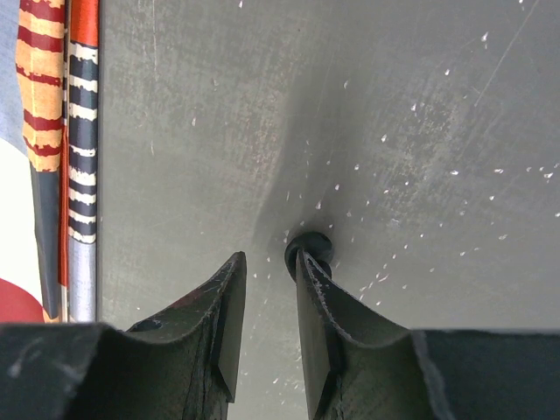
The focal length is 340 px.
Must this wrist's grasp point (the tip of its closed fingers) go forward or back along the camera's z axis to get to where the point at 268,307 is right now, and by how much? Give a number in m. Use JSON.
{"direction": "forward", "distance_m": 0.032}

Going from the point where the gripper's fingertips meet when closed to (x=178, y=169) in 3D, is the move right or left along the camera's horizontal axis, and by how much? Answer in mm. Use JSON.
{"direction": "left", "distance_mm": 42}

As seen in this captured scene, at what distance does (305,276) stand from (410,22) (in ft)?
0.301

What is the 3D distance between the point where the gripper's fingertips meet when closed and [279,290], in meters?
0.033

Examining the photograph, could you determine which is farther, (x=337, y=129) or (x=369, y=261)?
(x=369, y=261)

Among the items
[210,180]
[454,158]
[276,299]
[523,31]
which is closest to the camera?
[523,31]

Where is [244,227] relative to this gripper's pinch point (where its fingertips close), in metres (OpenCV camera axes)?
(-0.013, -0.013, 0.013)

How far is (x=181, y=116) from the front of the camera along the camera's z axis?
143 mm

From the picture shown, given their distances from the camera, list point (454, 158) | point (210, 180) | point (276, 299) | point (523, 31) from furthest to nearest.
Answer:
point (276, 299)
point (210, 180)
point (454, 158)
point (523, 31)

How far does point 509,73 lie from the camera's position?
0.378 feet

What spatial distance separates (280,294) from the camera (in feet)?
0.577

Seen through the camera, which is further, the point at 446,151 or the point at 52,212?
the point at 52,212

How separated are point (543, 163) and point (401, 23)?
0.074 meters

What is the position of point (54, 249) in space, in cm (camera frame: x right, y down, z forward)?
(-11.6, 1.9, 17.5)

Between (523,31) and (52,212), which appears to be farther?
(52,212)

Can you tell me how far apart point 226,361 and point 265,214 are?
79 mm

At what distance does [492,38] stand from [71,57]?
15.4cm

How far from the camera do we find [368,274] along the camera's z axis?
0.161 metres

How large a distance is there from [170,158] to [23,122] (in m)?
0.061

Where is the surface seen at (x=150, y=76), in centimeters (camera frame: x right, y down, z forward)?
(-5.2, -5.5, 13.8)

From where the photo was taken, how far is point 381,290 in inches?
6.45

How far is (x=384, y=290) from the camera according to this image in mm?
163

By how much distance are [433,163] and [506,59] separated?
0.134ft

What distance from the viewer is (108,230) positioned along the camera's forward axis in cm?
17.7

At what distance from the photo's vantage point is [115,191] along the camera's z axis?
166mm

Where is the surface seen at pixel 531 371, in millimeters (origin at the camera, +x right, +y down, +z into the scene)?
(24, 15, 32)

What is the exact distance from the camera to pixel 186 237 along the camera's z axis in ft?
0.559
